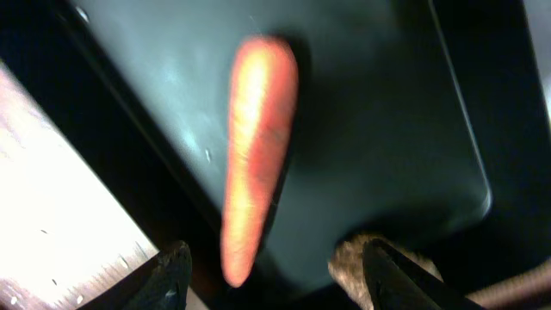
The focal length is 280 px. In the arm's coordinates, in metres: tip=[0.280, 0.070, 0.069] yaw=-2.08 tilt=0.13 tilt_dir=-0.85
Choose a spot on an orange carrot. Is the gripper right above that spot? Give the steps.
Orange carrot: at (256, 176)
Going straight down, the gripper lands at: (271, 188)
Offset right in the picture ≈ -0.007 m
Offset up in the picture ≈ 0.008 m
Picture right, in the arm's axes = (cos(yaw), sin(yaw)) = (cos(-2.08), sin(-2.08)) = (-0.487, -0.873)
Picture up, in the arm's axes = (-sin(yaw), cos(yaw)) = (0.873, -0.487)
Move = offset right × picture right + offset up × picture up = -0.007 × (-0.487, -0.873) + 0.008 × (0.873, -0.487) = (0.010, 0.002) m
Target = tip + move = (0.280, 0.070) + (0.010, 0.002) = (0.290, 0.072) m
Distance to move = √(0.010² + 0.002²) = 0.010 m
Lined up (within 0.02 m)? 0.010 < 0.02, so yes
